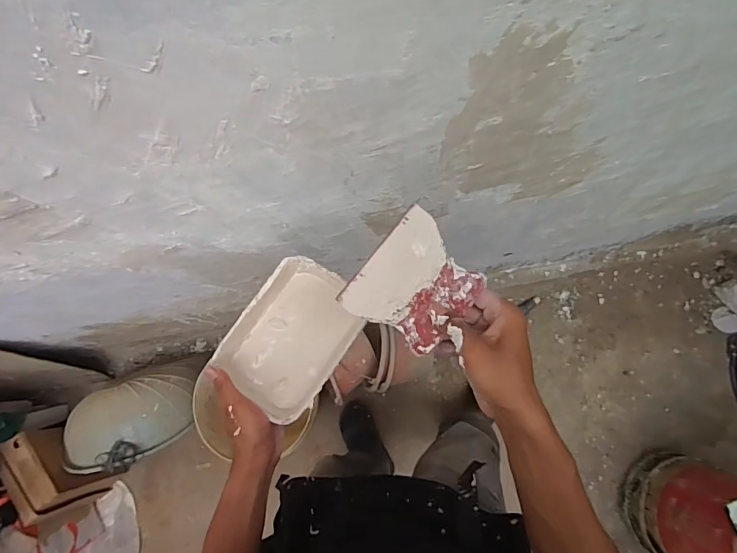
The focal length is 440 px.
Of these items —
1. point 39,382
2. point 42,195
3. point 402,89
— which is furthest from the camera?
point 39,382

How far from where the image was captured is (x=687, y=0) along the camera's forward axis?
35.8cm

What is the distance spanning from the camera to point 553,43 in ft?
1.23

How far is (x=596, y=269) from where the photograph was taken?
153.9 centimetres

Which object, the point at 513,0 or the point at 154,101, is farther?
the point at 154,101

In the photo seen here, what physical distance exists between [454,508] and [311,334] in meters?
0.28

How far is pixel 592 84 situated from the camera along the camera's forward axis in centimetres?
45.2

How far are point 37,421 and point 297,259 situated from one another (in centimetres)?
128.1

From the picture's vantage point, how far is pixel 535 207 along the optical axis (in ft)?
2.69

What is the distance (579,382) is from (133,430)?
1.41 meters

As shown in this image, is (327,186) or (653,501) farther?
(653,501)

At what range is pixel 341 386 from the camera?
128.4 centimetres

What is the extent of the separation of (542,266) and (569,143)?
0.96 m

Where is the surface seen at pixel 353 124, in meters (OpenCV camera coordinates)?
(-0.015, -0.154, 0.440)

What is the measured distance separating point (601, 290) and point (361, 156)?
1364mm

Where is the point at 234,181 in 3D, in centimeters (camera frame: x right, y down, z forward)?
(-15.4, -10.9, 50.3)

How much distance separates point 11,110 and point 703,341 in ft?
6.44

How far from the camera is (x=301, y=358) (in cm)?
51.8

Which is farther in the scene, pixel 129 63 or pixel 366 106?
pixel 366 106

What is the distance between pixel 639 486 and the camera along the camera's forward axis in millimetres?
1370

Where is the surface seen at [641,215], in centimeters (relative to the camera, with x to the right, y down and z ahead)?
(65.0, -14.5, 103.9)

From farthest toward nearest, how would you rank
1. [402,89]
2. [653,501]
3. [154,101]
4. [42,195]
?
1. [653,501]
2. [42,195]
3. [402,89]
4. [154,101]

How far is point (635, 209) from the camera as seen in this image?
97.8 cm
